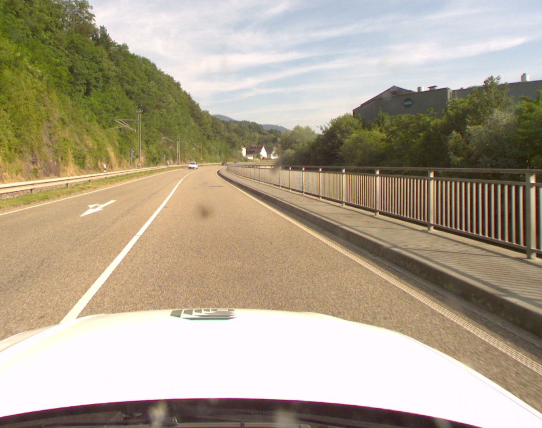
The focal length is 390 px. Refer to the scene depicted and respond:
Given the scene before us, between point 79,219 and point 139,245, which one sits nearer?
point 139,245

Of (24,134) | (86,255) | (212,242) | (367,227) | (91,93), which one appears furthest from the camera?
(91,93)

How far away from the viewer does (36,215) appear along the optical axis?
10.5 meters

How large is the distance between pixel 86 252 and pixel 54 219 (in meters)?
4.39

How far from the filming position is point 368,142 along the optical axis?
218 ft

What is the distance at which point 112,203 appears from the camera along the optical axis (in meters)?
13.8

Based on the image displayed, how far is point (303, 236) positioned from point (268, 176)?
16.5 meters

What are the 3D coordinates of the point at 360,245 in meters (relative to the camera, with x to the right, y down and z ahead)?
(1.51, 0.52, 7.59)

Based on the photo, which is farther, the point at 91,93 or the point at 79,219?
the point at 91,93

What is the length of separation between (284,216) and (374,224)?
306 cm

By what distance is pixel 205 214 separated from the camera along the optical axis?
1136cm

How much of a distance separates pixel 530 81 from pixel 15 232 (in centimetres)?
8358

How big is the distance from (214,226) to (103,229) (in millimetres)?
2582

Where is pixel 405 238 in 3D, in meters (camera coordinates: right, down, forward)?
(2.19, 0.36, 7.36)

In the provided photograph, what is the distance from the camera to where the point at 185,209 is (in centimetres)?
1258

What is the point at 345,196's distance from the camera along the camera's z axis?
12606 millimetres

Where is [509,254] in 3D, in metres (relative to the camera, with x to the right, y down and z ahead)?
(3.21, 0.50, 6.33)

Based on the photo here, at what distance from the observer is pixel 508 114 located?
37578 millimetres

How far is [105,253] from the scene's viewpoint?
20.6ft

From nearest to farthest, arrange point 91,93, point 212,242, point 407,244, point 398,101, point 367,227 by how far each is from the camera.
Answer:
point 407,244
point 212,242
point 367,227
point 91,93
point 398,101

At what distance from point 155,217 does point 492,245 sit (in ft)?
24.6

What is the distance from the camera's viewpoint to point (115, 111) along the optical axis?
72100 mm
